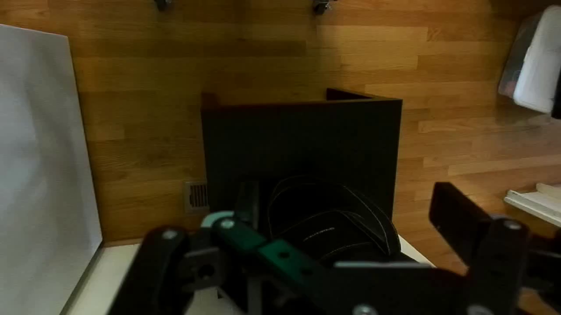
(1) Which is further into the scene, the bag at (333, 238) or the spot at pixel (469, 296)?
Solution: My answer is the bag at (333, 238).
